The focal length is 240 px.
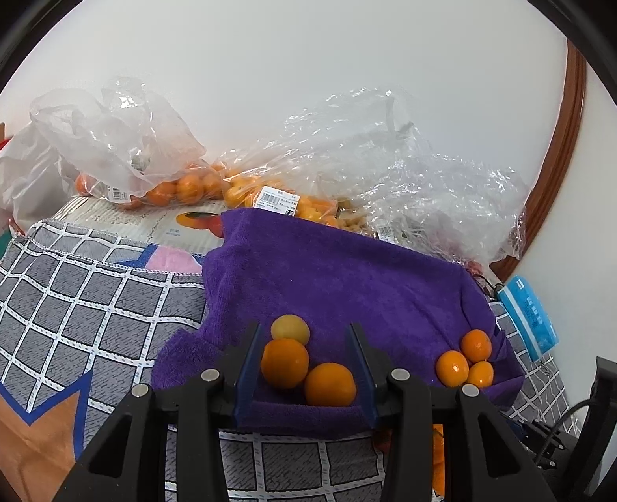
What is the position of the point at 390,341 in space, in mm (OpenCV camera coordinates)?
(78, 85, 209)

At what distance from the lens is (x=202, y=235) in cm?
25.3

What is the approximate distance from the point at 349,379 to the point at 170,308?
0.467 feet

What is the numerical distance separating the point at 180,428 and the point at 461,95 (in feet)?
1.791

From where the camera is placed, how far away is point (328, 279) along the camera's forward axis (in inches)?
9.99

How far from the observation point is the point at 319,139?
0.304 m

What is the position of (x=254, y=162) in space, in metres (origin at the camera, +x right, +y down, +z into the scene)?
(-0.073, -0.120, 0.307)

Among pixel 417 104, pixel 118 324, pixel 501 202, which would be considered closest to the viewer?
pixel 118 324

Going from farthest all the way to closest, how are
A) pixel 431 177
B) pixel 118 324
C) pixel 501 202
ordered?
pixel 431 177, pixel 501 202, pixel 118 324

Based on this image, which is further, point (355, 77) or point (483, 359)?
point (355, 77)

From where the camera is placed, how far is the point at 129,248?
196 mm

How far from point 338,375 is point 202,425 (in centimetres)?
10.3

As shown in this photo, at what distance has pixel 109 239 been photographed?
0.193m

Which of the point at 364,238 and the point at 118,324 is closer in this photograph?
the point at 118,324

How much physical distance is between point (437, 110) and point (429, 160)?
0.151 meters

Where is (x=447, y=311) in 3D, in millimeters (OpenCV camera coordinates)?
(188, 78, 281)

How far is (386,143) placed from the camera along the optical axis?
0.332 m

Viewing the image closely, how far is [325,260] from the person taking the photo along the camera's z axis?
273 millimetres

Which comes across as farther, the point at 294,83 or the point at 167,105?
the point at 294,83

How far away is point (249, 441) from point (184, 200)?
0.286 metres

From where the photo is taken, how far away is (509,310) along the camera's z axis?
316mm

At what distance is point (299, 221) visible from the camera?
10.61 inches

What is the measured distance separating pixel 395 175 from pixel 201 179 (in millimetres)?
277
